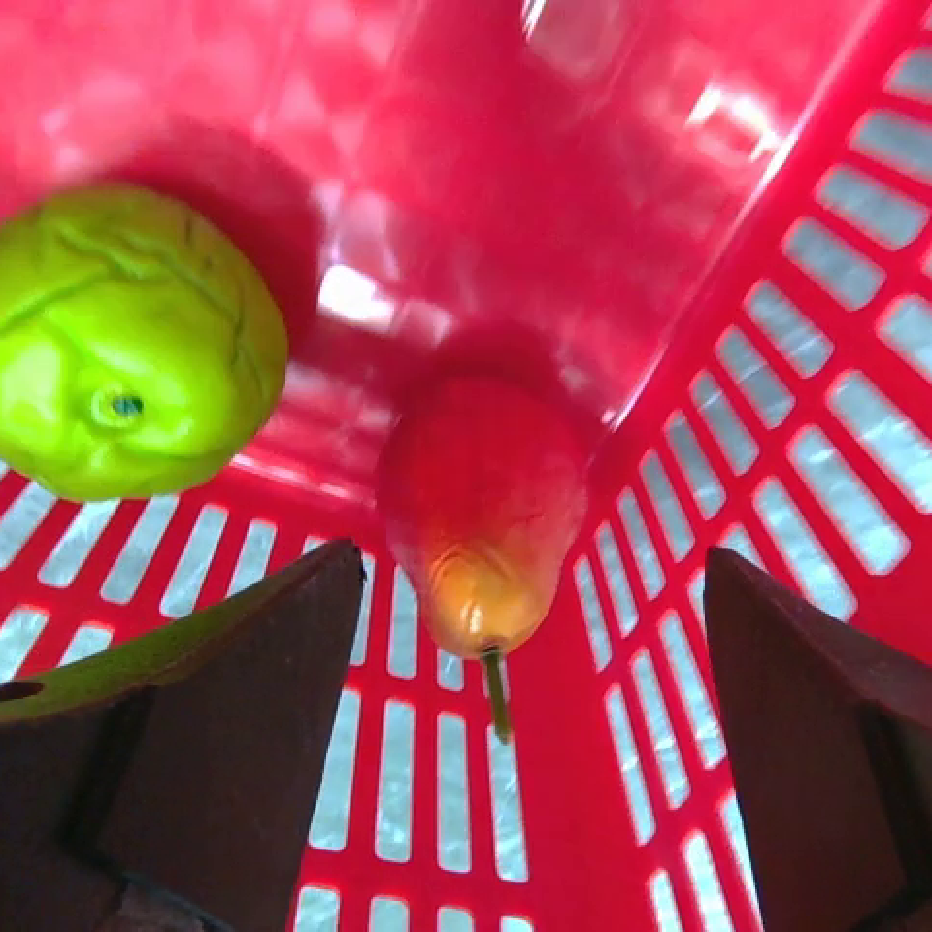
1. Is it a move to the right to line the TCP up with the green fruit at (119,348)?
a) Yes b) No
b
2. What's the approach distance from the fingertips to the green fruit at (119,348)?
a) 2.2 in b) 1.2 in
b
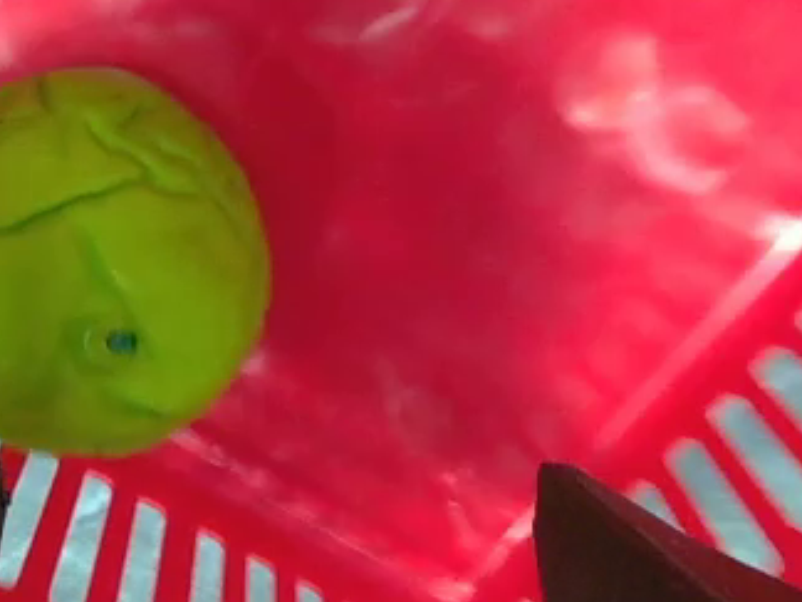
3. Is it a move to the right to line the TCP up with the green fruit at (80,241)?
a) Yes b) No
b
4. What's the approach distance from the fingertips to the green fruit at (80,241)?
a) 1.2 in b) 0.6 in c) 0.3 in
a
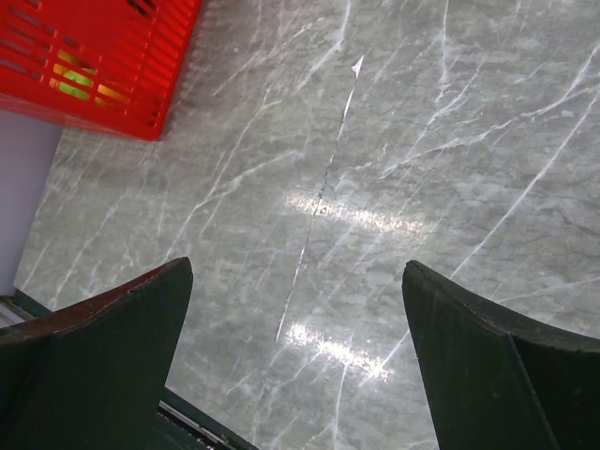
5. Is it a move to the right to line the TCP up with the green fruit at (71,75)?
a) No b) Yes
a
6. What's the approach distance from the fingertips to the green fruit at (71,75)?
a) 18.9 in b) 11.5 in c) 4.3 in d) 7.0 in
b
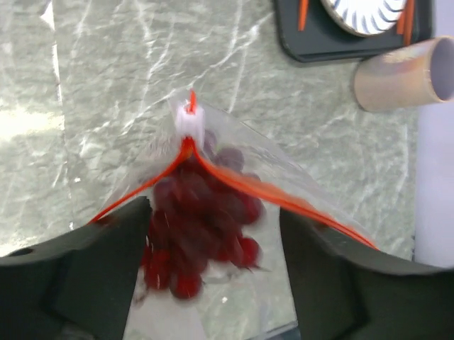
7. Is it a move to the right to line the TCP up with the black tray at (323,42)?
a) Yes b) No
a
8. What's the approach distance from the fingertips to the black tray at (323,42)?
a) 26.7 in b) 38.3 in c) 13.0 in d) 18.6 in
c
